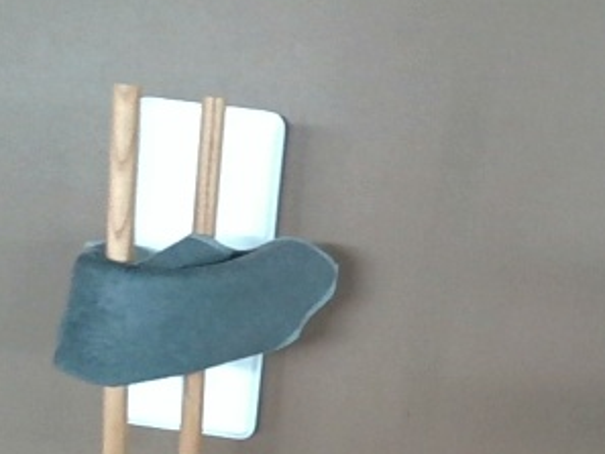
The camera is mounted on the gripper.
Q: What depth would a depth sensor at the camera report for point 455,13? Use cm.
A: 55.3 cm.
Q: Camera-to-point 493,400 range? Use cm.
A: 56.5 cm.
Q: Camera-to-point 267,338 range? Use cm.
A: 53.3 cm.
